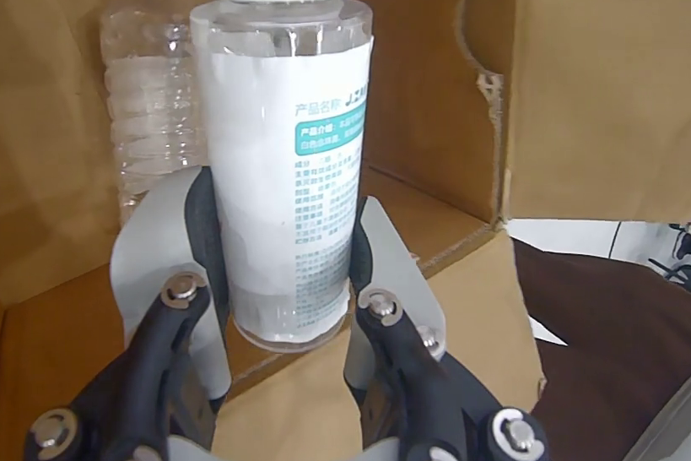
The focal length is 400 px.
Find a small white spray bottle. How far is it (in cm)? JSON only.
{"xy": [280, 46], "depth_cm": 7.5}
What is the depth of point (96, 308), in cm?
24.8
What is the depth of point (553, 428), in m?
0.65
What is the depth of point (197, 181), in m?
0.11
